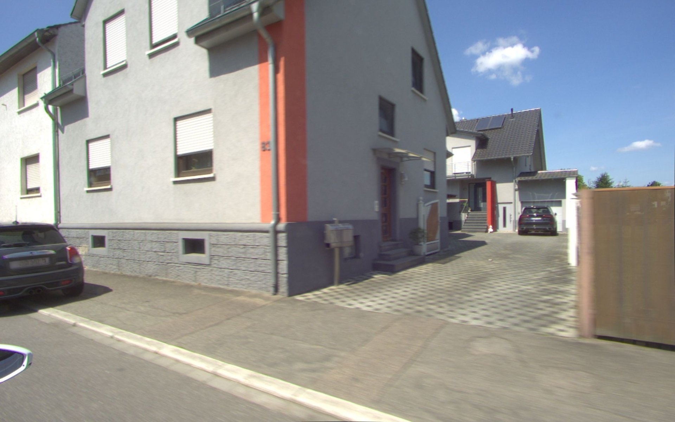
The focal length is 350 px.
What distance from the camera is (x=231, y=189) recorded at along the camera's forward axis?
6784 mm

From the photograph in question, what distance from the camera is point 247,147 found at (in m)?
6.52

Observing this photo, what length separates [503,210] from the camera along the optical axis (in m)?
25.3

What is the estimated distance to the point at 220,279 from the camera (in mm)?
6911

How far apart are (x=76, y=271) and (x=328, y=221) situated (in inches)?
187

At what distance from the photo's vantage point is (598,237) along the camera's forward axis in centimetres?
385

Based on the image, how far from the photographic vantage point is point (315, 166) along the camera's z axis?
6737mm

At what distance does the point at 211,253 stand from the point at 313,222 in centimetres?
224

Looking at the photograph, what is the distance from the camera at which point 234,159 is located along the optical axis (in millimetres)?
6694

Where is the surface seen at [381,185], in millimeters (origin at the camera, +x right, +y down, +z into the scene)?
(1131, -807, 9000)

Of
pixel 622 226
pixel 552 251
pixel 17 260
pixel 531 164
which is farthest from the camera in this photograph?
pixel 531 164

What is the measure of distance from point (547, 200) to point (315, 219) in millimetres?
22736

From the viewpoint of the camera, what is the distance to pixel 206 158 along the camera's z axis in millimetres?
7632

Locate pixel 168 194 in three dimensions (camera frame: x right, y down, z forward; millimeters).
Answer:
(-3826, -489, 7813)

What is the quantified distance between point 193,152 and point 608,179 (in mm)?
57892

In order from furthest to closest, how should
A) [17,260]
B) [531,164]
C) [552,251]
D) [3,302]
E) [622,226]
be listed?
1. [531,164]
2. [552,251]
3. [3,302]
4. [17,260]
5. [622,226]

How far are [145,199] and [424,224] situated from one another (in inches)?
314

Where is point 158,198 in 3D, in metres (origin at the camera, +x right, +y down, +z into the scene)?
(-4.17, -0.41, 8.02)

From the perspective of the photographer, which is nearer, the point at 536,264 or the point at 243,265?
the point at 243,265

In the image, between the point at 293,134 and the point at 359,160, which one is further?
the point at 359,160

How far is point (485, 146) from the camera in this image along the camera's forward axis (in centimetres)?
2677

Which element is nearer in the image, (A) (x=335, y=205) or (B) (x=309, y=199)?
(B) (x=309, y=199)

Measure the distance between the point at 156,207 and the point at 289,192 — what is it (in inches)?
154
